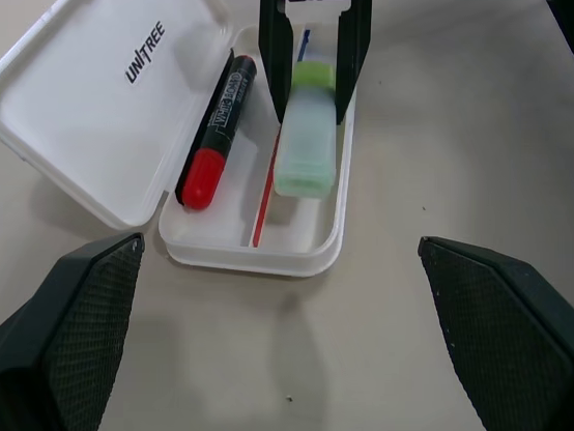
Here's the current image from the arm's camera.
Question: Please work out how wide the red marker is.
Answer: 1.6cm.

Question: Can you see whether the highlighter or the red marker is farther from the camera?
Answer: The red marker.

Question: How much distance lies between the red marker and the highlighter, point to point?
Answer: 6.2cm.

